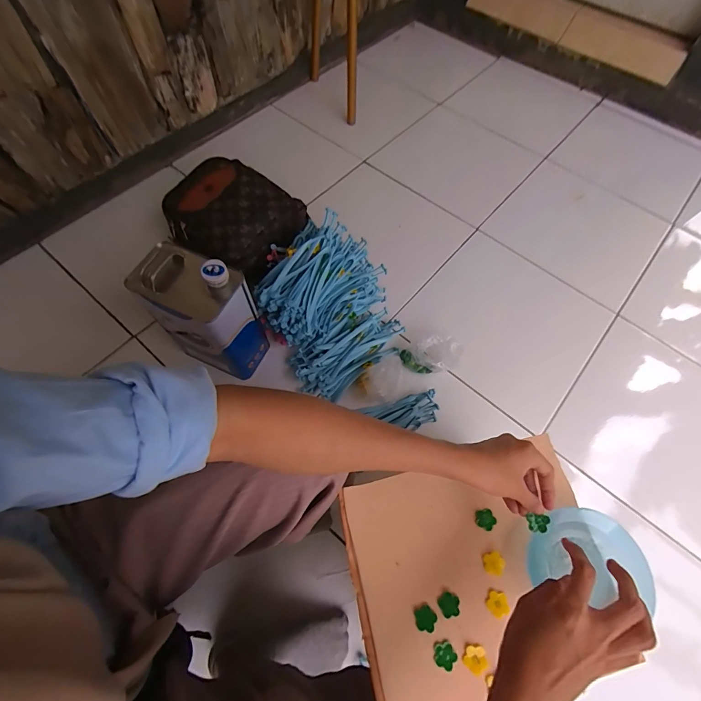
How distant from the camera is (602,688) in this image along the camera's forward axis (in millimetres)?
578

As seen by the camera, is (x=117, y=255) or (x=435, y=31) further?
(x=435, y=31)

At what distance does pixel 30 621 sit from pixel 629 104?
1685mm

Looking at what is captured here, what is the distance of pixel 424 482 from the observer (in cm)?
42.2

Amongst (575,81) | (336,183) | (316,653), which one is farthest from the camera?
(575,81)

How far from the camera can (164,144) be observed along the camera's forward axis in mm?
923

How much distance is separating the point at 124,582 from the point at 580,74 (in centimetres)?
170.6

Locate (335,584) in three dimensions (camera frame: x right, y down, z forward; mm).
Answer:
(-25, 393, 573)

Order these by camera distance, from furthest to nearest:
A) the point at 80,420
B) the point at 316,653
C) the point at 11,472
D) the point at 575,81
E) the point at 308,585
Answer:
the point at 575,81
the point at 308,585
the point at 316,653
the point at 80,420
the point at 11,472

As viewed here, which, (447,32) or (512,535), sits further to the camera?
(447,32)

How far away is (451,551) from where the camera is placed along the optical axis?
0.394 metres

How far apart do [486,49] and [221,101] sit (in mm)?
960

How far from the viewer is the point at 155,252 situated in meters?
0.561

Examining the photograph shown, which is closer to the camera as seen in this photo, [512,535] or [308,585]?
[512,535]

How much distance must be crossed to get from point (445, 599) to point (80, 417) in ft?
1.269

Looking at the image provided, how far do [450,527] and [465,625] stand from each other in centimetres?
9.3

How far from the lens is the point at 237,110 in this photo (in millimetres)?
1014

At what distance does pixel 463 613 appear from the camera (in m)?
0.366

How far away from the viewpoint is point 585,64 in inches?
44.72

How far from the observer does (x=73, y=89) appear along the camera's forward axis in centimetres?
76.8

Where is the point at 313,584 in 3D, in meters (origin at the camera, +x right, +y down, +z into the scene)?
(-0.062, 0.390, 0.570)

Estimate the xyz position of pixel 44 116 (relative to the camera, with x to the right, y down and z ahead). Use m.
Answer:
(-0.643, -0.490, 0.737)

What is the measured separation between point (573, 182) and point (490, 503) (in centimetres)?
98.4
